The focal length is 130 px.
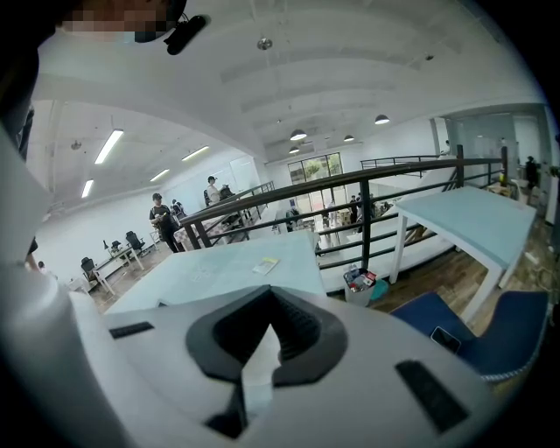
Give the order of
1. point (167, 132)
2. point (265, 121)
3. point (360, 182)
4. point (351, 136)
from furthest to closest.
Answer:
1. point (351, 136)
2. point (265, 121)
3. point (167, 132)
4. point (360, 182)

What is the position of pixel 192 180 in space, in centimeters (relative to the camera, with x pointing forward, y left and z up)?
(447.7, 307.5, 162.6)

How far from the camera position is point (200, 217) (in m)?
1.01

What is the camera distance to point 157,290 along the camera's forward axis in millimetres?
533

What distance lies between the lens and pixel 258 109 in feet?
10.73

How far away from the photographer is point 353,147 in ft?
16.94

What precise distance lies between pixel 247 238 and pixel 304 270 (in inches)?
79.27

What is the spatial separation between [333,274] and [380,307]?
0.50 metres

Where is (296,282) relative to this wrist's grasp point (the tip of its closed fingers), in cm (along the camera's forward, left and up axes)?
(31.5, -8.3, -14.7)

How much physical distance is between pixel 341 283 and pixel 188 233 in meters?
1.44

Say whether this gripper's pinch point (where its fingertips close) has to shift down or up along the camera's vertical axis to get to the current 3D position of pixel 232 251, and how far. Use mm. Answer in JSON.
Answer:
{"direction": "down", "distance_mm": 118}

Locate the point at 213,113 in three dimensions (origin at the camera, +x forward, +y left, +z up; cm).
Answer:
(166.5, 96.2, 177.9)

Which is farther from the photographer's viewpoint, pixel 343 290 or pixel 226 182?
pixel 226 182

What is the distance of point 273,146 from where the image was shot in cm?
548.8

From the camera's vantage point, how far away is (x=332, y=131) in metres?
4.88

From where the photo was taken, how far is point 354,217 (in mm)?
4528

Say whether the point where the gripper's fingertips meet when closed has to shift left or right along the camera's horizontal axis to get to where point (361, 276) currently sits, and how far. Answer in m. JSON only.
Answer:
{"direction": "right", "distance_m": 0.647}

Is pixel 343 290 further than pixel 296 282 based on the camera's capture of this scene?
Yes

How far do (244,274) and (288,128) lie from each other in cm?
605.8

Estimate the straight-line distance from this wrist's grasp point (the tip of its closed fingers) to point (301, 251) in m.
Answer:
0.50

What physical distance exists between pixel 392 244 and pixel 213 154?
5.38 m

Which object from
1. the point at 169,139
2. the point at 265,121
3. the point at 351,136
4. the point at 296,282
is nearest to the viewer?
the point at 296,282

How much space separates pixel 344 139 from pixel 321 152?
1256 mm

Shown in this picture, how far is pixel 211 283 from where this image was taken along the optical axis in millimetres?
520

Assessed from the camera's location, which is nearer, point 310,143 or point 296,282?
point 296,282

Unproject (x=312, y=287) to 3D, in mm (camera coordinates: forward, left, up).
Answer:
(380, -122, -201)

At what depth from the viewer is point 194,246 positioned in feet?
3.70
